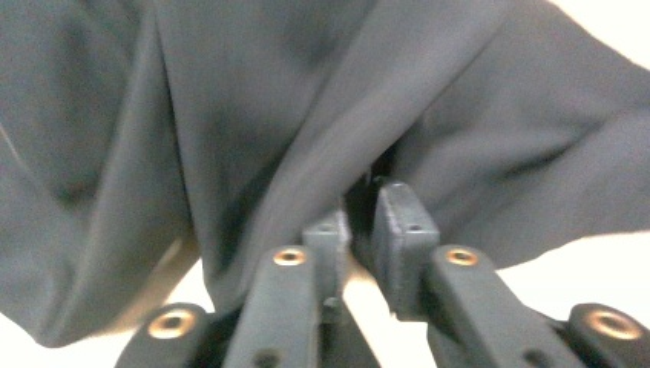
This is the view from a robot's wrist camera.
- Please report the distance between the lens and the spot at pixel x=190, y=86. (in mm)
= 99
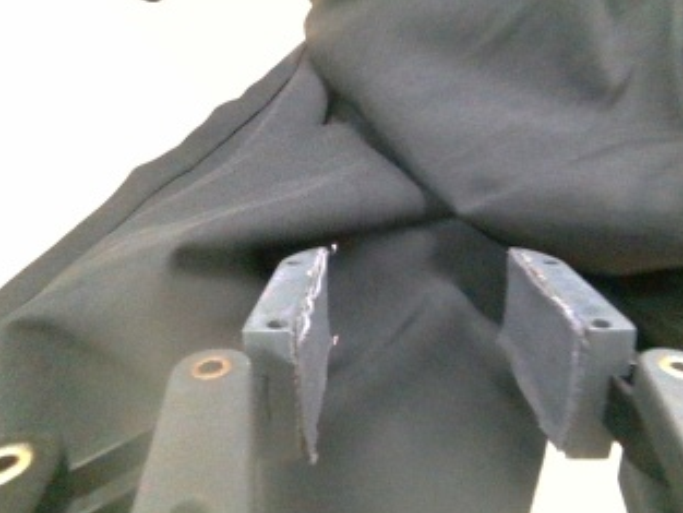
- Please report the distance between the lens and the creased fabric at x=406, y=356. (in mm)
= 116
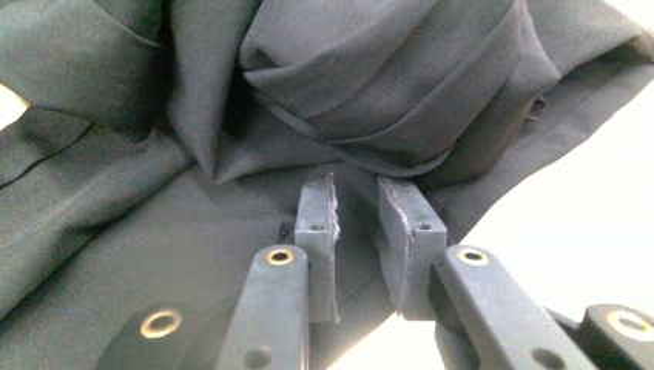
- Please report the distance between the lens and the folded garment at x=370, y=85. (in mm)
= 82
